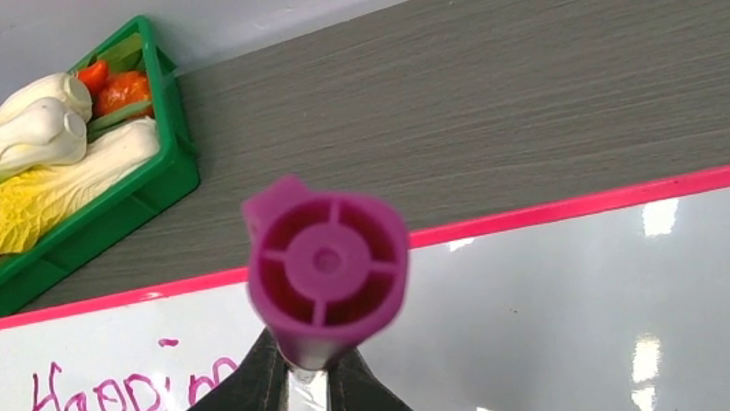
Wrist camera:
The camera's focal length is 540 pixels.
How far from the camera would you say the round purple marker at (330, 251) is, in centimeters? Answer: 5 centimeters
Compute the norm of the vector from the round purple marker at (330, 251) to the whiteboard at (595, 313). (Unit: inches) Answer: 5 inches
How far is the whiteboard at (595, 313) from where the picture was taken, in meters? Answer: 0.16 meters
